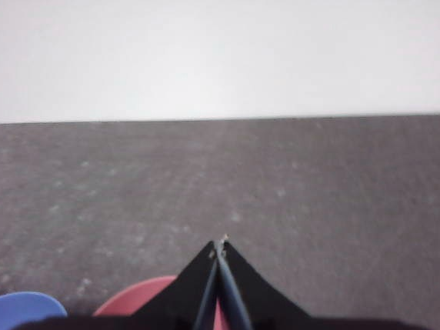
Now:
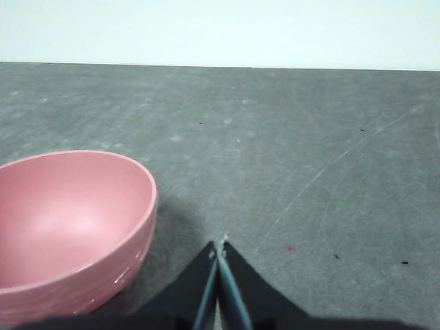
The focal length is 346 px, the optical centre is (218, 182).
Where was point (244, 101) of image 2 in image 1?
[294, 165]
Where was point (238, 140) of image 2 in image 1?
[294, 218]
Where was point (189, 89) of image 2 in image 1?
[240, 151]
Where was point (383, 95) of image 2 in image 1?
[432, 151]
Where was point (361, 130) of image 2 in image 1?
[413, 201]
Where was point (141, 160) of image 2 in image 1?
hidden
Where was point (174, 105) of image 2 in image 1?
[228, 173]
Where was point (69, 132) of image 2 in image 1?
[141, 213]
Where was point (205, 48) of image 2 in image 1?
[250, 101]
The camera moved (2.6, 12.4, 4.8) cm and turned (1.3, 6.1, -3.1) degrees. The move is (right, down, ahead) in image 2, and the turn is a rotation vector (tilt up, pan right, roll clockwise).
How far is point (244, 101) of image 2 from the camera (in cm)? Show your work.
In image 1: (294, 165)
Lens distortion: small
With the camera's turn undone = (294, 165) rotated by (-1.3, -6.1, 3.1) degrees = (257, 176)
Shift in y = 176 - 101 = 75 px
Pixels from centre = 176 - 182 = -6 px
Depth = (focal length * move down - pixels from centre * move ahead) / shift = (346 * 12.4 - (-6) * 4.8) / 75 = (4290.4 - (-28.8)) / 75 = 4319.2 / 75 = 57.6 cm
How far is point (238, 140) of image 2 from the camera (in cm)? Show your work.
In image 1: (294, 218)
Lens distortion: small
With the camera's turn undone = (294, 218) rotated by (-1.3, -6.1, 3.1) degrees = (254, 228)
Shift in y = 228 - 140 = 88 px
Pixels from centre = 228 - 182 = 46 px
Depth = (focal length * move down - pixels from centre * move ahead) / shift = (346 * 12.4 - 46 * 4.8) / 88 = (4290.4 - 220.8) / 88 = 4069.6 / 88 = 46.2 cm
